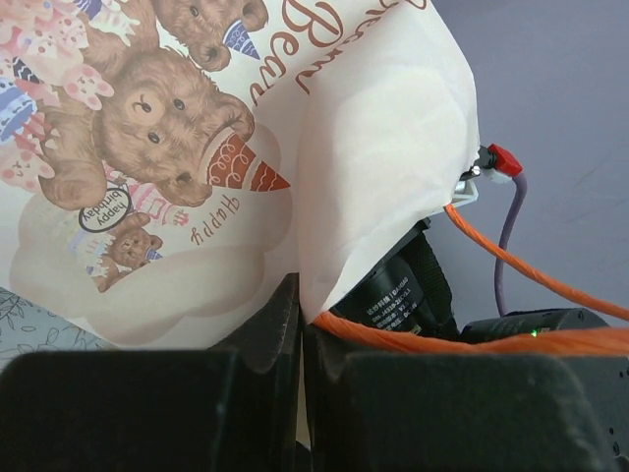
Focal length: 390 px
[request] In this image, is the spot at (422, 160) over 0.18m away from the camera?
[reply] no
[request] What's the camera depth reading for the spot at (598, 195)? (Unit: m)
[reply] about 0.458m
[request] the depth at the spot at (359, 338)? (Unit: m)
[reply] about 0.086m
